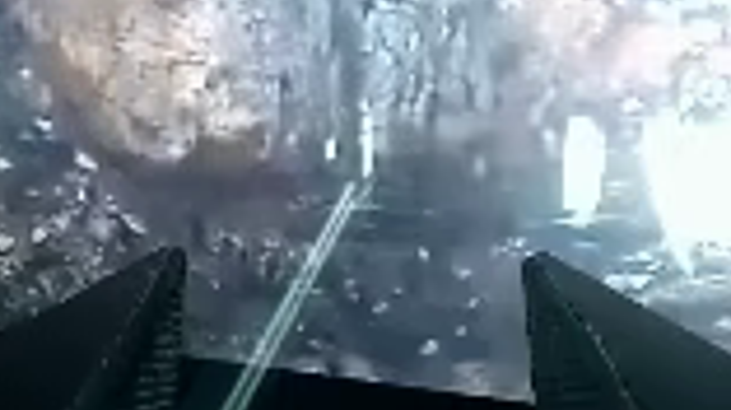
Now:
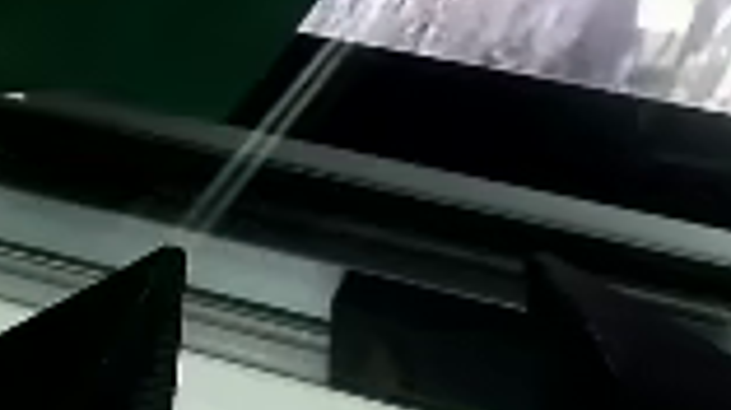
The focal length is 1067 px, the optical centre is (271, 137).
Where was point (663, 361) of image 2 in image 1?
on the gripper
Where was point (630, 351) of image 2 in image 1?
on the gripper
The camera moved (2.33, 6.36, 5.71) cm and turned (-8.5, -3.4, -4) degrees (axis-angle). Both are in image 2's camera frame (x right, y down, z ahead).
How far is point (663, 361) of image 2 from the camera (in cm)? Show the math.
Match in image 1: it moves with the camera, so can't triangulate
Depth by eye ≈ 13.4 cm
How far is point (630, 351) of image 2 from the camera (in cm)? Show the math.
Match in image 1: it moves with the camera, so can't triangulate
Depth by eye ≈ 13.8 cm
